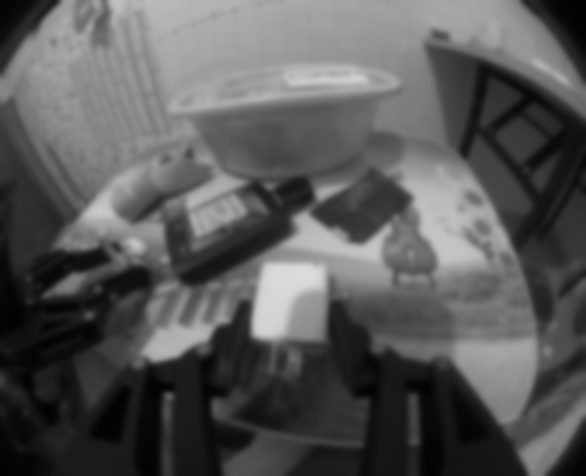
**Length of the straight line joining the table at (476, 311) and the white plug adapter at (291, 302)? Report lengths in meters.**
0.130

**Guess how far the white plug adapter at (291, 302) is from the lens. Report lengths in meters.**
0.110

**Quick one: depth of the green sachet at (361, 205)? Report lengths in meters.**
0.174

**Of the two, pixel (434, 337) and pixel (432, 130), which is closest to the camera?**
pixel (434, 337)

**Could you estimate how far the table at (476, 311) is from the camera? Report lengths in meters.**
0.112

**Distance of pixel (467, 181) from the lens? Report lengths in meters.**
0.201

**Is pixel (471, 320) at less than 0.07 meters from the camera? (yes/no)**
no

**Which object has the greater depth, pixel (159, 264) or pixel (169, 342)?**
pixel (159, 264)

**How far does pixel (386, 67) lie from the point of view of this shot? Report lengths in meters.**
0.477

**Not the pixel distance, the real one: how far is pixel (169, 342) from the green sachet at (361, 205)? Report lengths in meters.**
0.176

